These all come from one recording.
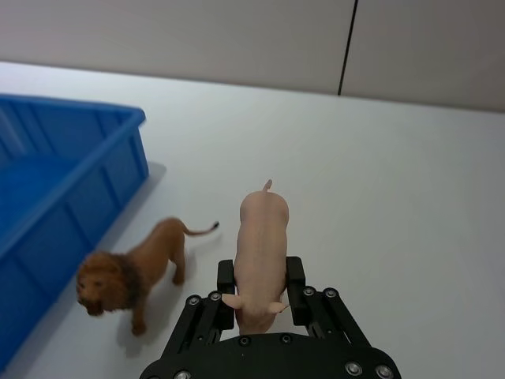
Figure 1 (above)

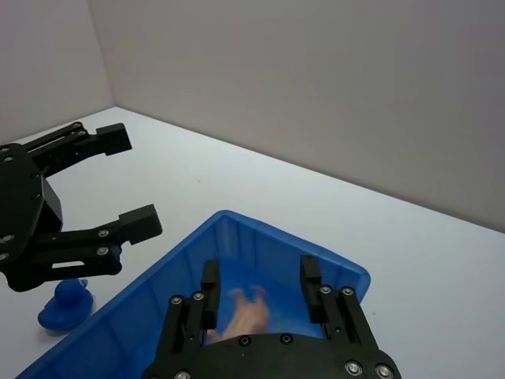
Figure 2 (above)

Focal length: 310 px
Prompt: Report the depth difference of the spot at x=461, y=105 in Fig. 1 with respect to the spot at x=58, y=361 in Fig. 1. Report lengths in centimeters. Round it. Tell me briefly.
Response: Close to 25cm.

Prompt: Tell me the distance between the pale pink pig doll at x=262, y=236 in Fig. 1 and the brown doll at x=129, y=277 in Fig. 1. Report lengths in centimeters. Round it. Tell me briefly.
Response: Straight line: 8cm.

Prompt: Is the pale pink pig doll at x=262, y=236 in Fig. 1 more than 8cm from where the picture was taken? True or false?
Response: true

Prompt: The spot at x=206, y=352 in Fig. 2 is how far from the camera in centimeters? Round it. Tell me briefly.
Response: Estimated at 11cm.

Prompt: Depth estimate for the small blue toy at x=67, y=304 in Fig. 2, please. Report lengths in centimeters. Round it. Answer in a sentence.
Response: Its depth is about 31cm.

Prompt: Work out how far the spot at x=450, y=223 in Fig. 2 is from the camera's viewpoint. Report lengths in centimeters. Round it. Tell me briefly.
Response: Estimated at 43cm.

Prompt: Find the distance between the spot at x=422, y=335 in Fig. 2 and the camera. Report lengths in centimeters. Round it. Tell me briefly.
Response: 30cm.

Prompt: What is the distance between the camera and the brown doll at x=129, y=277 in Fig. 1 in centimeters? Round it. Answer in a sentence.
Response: I'd say 17cm.

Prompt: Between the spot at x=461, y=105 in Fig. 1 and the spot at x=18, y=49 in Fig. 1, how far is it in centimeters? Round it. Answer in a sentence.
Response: I'd say 74cm.

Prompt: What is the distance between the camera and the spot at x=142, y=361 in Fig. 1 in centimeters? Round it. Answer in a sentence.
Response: The spot at x=142, y=361 in Fig. 1 sits about 19cm away.

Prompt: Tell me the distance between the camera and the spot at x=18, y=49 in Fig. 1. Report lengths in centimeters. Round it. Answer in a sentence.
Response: I'd say 56cm.

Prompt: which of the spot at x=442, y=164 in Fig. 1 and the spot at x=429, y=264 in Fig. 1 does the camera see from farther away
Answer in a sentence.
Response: The spot at x=442, y=164 in Fig. 1 is more distant.

